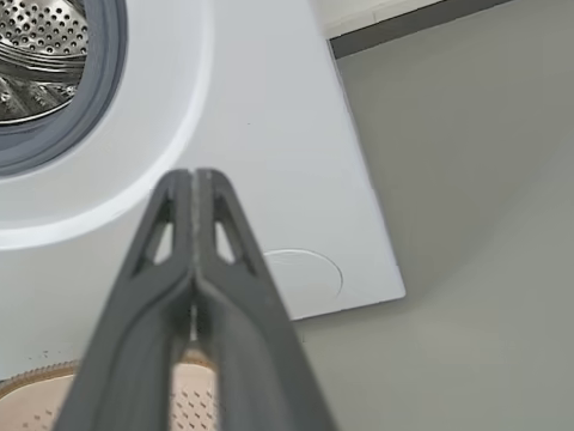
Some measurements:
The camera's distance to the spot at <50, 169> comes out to 534 mm.
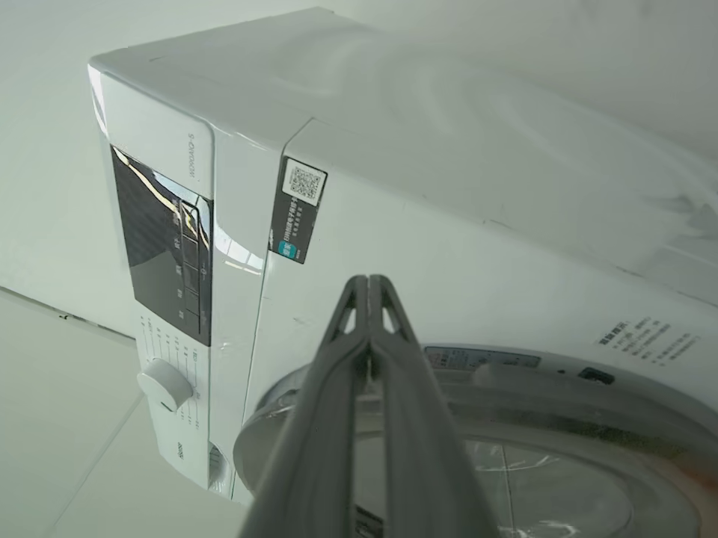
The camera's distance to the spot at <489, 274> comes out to 208 mm.
